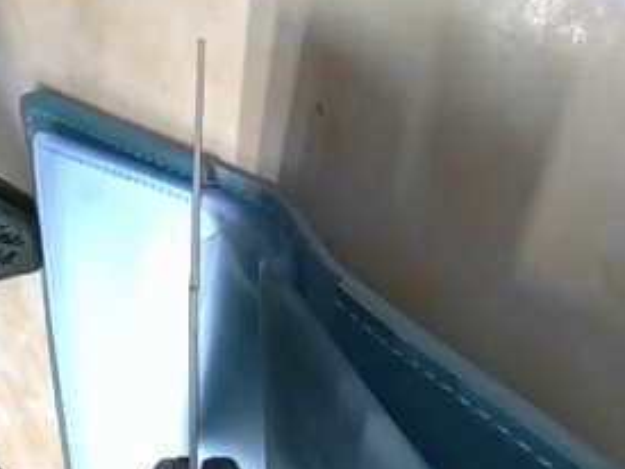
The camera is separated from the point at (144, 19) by 0.163 m.
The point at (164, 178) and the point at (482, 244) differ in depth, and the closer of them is the point at (482, 244).
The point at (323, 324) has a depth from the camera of 0.148 m.
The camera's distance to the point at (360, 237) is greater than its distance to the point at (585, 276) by 0.025 m.
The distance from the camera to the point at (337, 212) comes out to 0.144 m.
